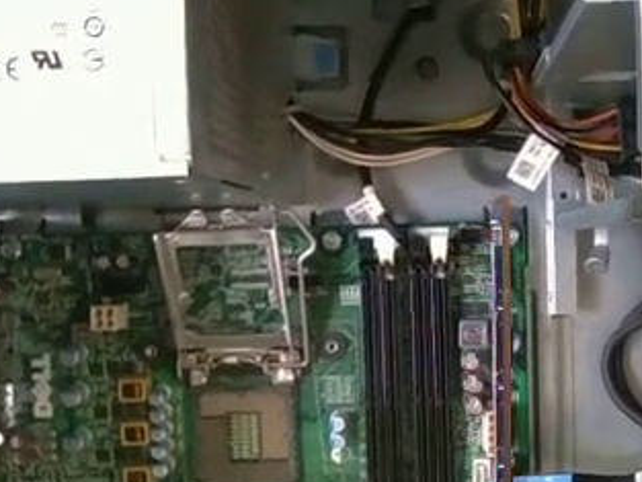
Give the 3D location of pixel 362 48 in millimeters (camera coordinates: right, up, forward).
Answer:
(18, 80, 344)

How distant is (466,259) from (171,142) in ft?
0.53

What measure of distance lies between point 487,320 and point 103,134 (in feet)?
0.58

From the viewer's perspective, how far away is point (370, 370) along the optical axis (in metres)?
0.33

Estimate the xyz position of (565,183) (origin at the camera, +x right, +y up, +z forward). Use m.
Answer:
(0.101, 0.024, 0.326)

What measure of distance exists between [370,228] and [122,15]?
0.15 meters

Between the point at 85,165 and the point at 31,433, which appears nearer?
the point at 85,165

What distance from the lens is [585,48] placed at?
22.6 centimetres

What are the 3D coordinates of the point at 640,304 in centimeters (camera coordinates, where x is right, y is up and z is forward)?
(13.5, -2.7, 32.6)

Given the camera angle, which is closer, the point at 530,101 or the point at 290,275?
the point at 530,101

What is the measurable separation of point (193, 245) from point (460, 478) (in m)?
0.15

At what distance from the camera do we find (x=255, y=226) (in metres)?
0.31

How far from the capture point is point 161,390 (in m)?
0.34

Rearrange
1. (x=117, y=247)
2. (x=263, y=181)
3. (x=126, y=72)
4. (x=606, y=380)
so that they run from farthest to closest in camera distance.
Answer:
(x=117, y=247) → (x=606, y=380) → (x=263, y=181) → (x=126, y=72)

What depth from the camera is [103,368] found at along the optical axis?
34.9cm

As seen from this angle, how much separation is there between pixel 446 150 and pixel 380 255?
56 mm

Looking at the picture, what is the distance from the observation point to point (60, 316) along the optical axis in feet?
1.16

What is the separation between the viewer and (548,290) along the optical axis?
0.33 metres

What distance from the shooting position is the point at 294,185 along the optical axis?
0.33 m

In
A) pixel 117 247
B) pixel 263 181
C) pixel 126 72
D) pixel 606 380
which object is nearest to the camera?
pixel 126 72

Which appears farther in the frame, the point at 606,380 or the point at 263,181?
the point at 606,380

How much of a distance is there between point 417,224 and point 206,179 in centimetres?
13.7

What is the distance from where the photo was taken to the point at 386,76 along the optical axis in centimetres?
34.3
